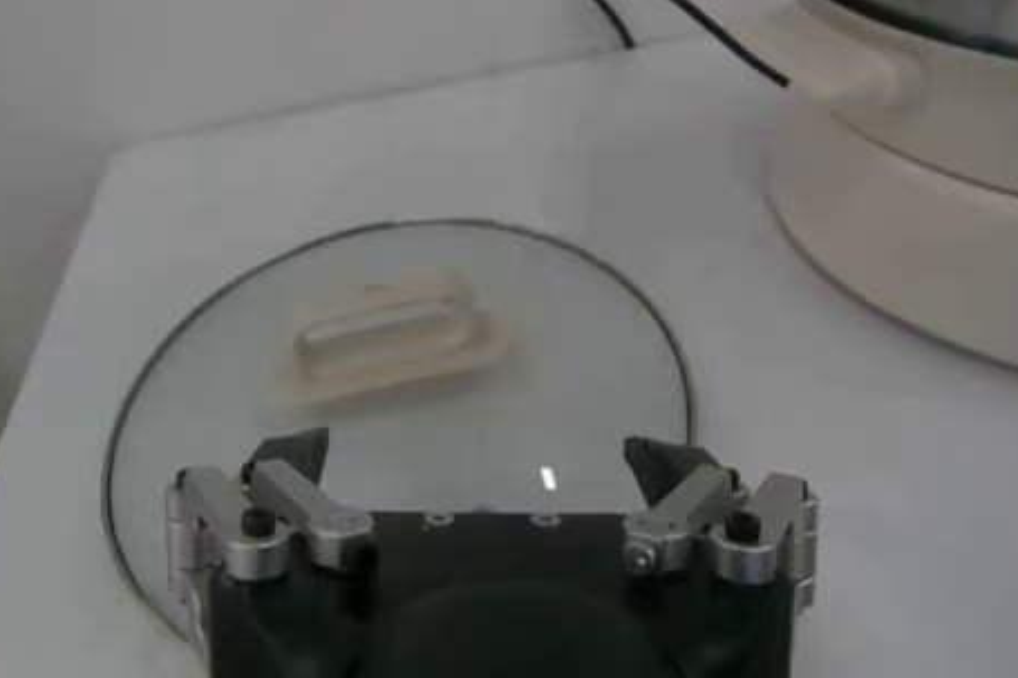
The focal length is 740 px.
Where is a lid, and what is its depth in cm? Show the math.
Position in the image: (448, 339)
Edges: (105, 470), (666, 324)
Size in the image = √((666 - 105)² + (470 - 324)²) = 580 px
True size ≈ 28.2 cm
Depth = focal length × true size / size in the image = 740 × 28.2 / 580 = 36.0 cm
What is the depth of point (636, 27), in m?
0.638
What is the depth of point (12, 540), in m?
0.328
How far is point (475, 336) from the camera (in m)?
0.340
